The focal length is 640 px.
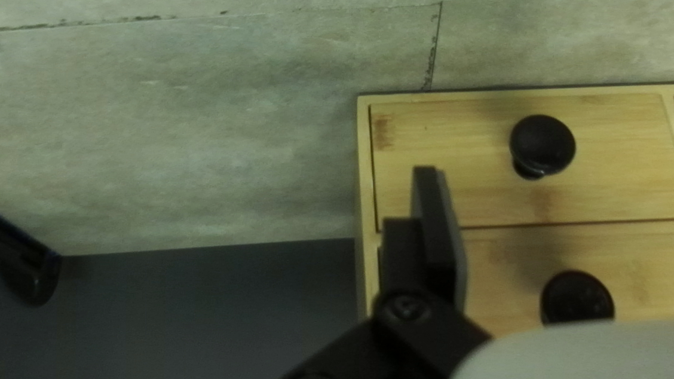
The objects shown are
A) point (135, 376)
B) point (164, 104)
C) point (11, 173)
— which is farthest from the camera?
point (135, 376)

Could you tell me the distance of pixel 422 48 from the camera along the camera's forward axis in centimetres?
30.3

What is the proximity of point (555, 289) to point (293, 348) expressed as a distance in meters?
0.339

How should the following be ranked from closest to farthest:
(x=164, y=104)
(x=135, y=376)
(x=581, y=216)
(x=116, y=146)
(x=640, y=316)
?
(x=640, y=316)
(x=581, y=216)
(x=164, y=104)
(x=116, y=146)
(x=135, y=376)

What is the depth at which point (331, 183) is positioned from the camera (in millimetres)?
446

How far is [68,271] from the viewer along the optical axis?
59.2 cm

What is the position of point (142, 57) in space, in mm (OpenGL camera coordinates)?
(-92, 63, -304)

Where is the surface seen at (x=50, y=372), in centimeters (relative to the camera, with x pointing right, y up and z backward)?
(-24.9, -15.9, -57.2)

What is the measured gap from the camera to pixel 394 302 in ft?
0.352

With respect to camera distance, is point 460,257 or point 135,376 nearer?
point 460,257

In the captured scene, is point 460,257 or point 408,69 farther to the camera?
point 408,69

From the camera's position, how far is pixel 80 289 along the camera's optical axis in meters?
0.589

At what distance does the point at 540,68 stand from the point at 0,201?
36.9cm

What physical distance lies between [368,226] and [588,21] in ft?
0.457

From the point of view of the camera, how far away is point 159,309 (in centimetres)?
58.1

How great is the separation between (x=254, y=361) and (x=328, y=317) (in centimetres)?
7.4

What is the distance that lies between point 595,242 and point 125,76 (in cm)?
24.0

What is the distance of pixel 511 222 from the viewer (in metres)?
0.299

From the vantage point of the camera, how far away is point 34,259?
525 millimetres

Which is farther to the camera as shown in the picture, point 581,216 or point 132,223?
point 132,223

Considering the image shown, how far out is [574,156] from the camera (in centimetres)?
29.0

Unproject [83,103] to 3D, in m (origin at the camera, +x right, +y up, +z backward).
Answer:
(-0.133, 0.046, -0.339)

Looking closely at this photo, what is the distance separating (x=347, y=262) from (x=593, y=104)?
0.306 metres
